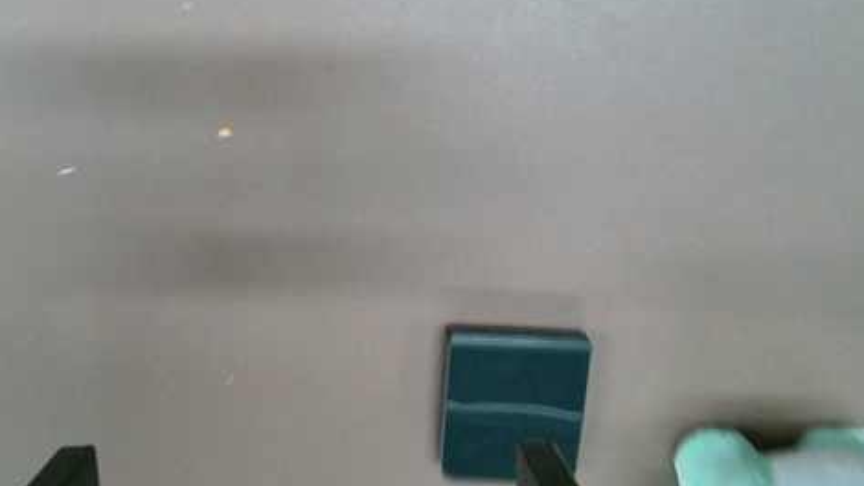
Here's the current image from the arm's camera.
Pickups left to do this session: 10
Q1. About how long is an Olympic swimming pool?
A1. 50 metres

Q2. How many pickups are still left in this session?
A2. 10 pickups

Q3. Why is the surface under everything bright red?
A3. It isn't red; it's grey.

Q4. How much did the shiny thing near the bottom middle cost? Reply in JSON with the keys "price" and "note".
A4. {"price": null, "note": "The price can't be told from the photo."}

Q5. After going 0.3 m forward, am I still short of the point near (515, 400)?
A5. no

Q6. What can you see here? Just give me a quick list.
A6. Dark teal glossy block, mint-green and white object, small specks, black gripper tips

